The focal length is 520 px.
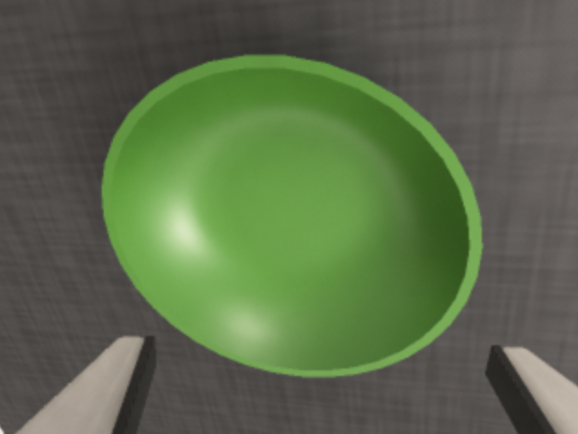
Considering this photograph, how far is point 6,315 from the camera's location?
0.24 meters

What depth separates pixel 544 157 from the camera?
0.15m

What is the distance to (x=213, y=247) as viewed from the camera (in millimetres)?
182

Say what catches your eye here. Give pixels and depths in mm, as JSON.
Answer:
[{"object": "bowl", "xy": [291, 217], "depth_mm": 171}]

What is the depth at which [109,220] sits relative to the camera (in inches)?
6.26

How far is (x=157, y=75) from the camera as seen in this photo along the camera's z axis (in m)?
0.16

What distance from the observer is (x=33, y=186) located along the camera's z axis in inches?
7.56

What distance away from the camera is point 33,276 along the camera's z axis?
0.721 feet

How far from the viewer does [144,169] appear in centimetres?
15.7
